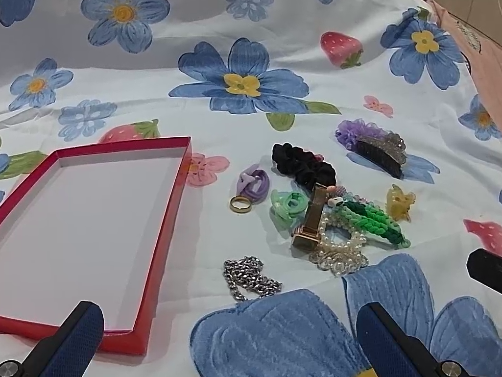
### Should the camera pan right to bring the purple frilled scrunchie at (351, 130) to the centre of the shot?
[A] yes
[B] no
[A] yes

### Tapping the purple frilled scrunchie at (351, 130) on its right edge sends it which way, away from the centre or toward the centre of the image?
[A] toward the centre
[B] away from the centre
[A] toward the centre

